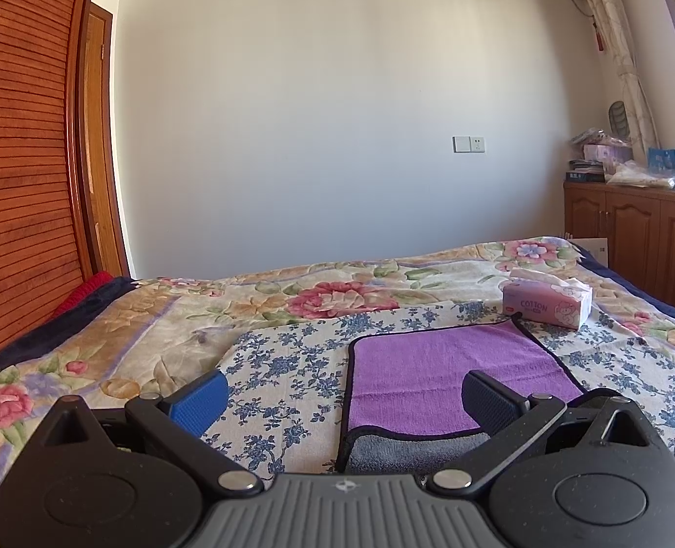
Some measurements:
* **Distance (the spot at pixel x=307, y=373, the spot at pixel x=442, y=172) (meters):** 1.52
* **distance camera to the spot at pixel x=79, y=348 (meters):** 0.58
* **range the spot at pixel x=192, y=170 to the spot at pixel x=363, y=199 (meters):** 0.90
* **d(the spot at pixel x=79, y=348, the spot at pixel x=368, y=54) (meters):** 1.74
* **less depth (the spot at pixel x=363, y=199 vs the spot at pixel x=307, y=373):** spot at pixel x=307, y=373
